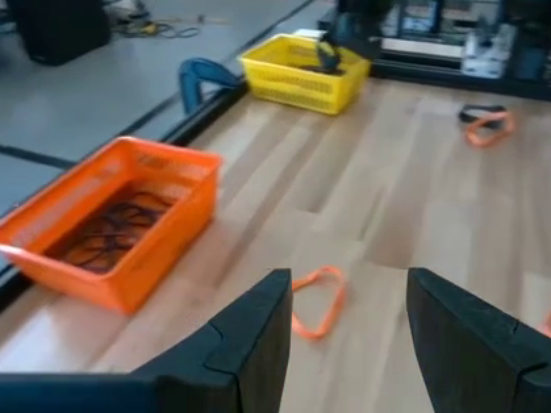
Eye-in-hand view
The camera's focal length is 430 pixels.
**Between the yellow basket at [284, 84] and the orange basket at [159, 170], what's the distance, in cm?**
Estimated: 22.4 cm.

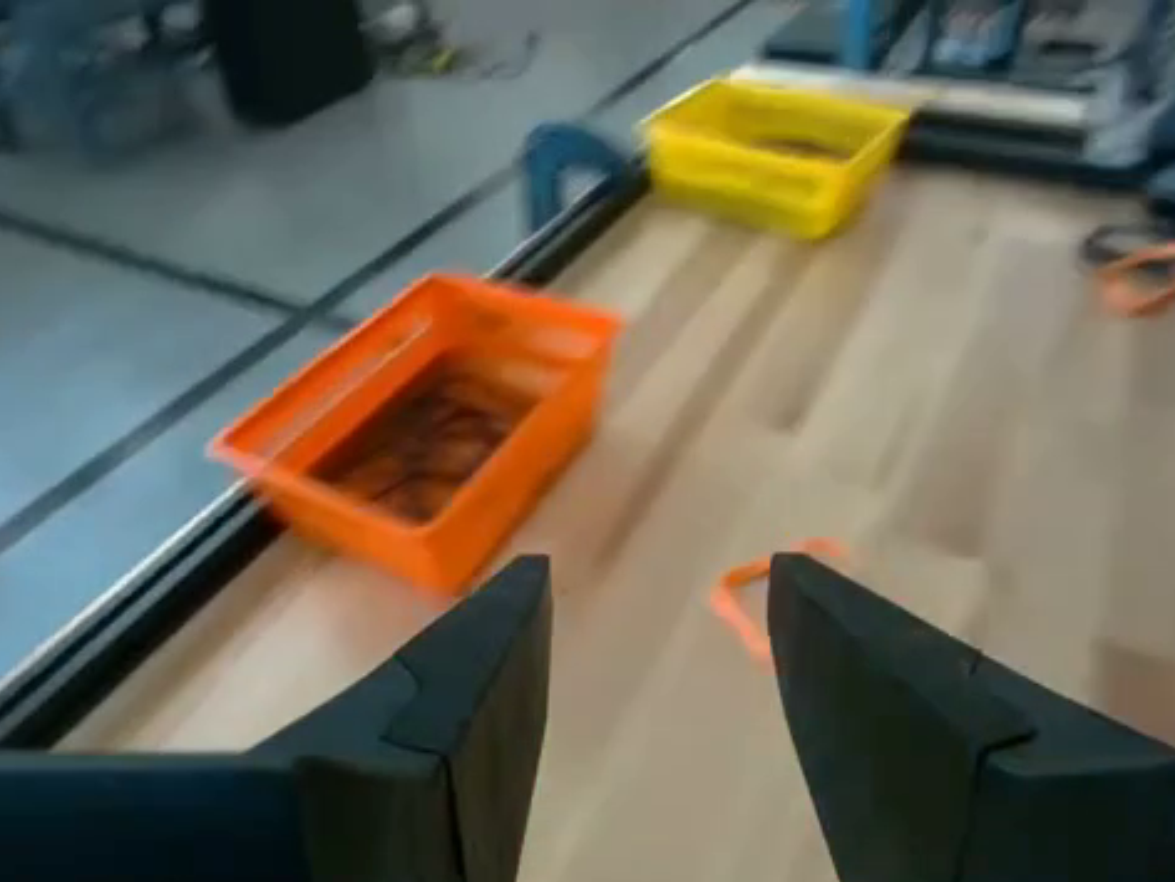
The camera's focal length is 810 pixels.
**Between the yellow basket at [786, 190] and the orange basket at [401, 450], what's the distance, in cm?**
Estimated: 30.0 cm.

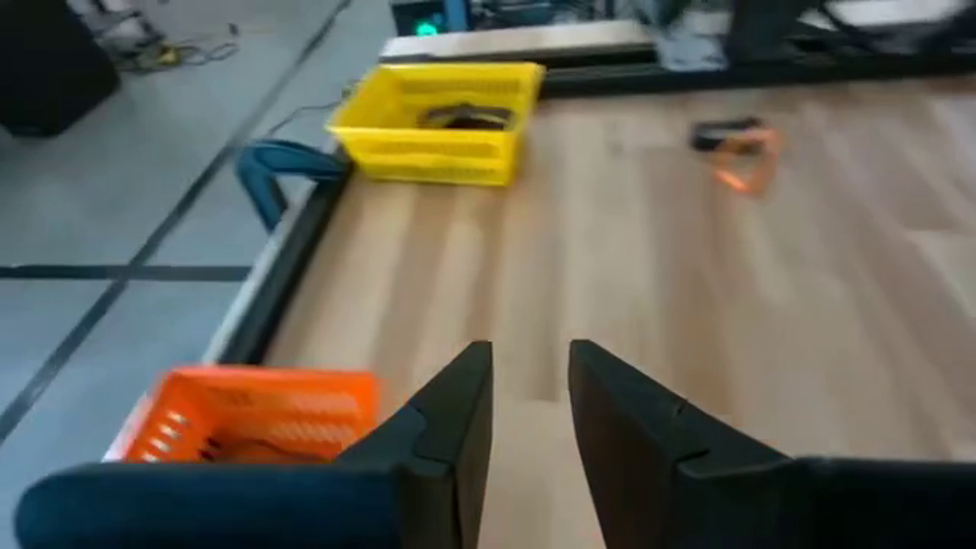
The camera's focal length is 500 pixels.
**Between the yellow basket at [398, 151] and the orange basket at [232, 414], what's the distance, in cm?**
Estimated: 22.8 cm.

